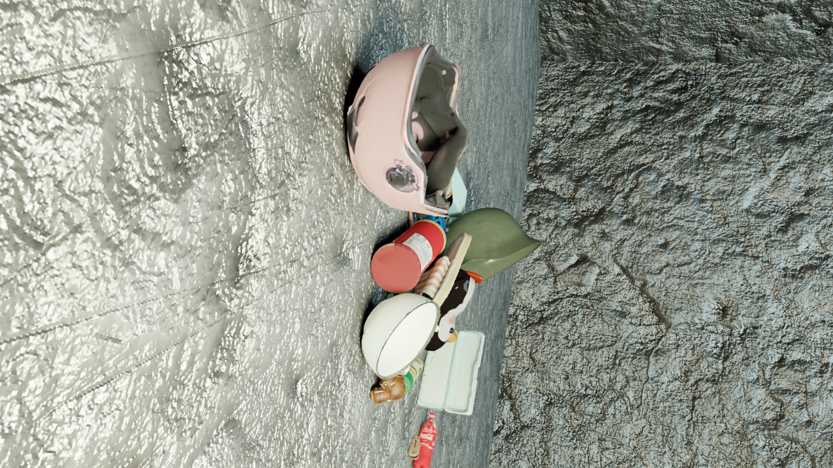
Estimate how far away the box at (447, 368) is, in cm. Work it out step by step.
Edges: (461, 331), (448, 412)
Real size across the view: about 19.7 cm
Apparent size = sqrt((461 - 448)^2 + (412 - 331)^2) = 82 px
Focal length: about 600 px
Distance from the camera = focal length * real size / apparent size = 600 * 19.7 / 82 = 144.1 cm
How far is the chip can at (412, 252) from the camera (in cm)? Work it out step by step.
Edges: (432, 220), (381, 288)
Real size across the view: about 15.5 cm
Apparent size = sqrt((432 - 381)^2 + (288 - 220)^2) = 85 px
Distance from the camera = focal length * real size / apparent size = 600 * 15.5 / 85 = 109.4 cm
